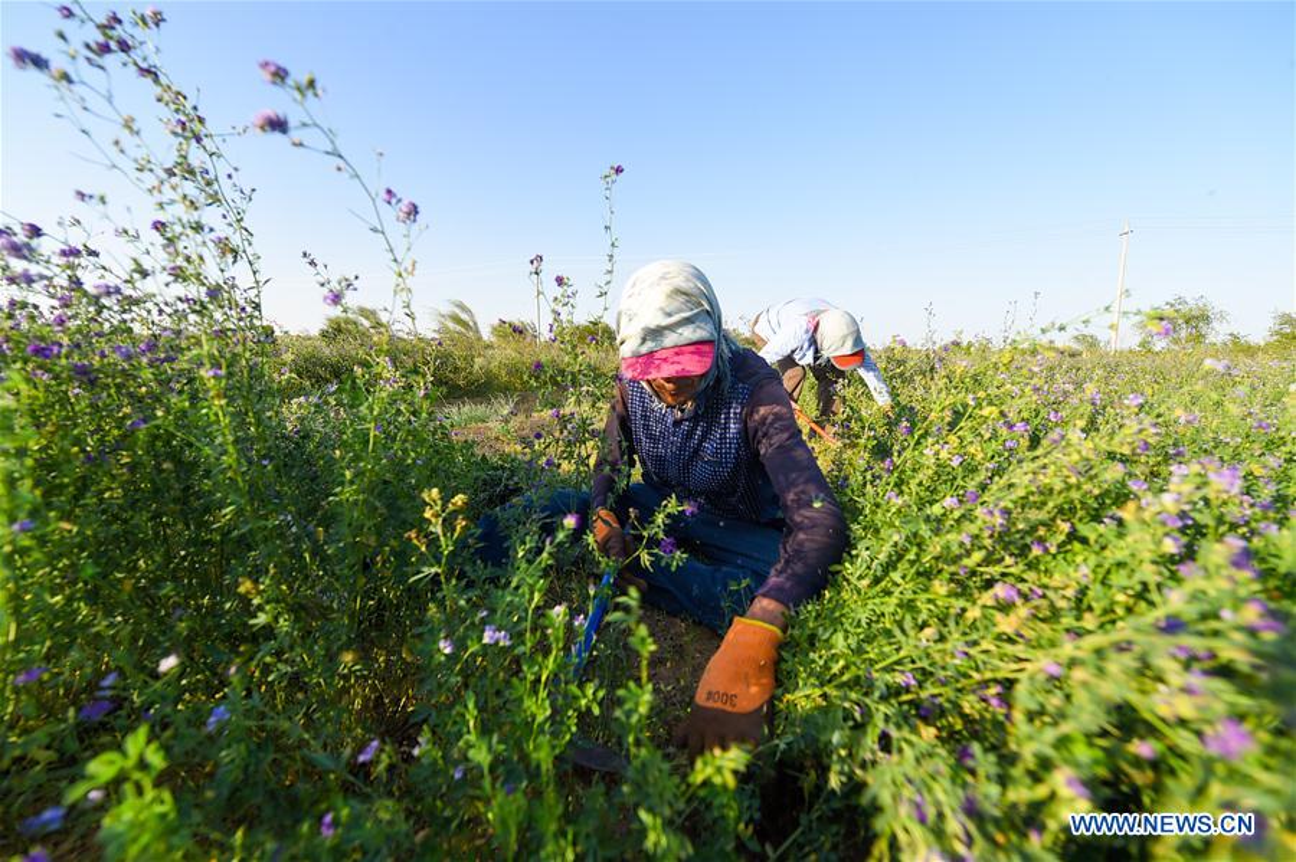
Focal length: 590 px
Q: Verify: width of the woman's head scarf at (x=673, y=317) > 0.1 metres? Reply YES or NO.
A: YES.
Q: How long is the orange work glove at (x=733, y=690) please? Round it.
A: 0.2 metres.
Q: Find the distance between the woman's head scarf at (x=673, y=317) and the blue trousers at (x=699, y=536). Round it.
A: 0.6 metres.
Q: Determine the physical width of the orange work glove at (x=733, y=690). Round it.
A: 0.1 metres.
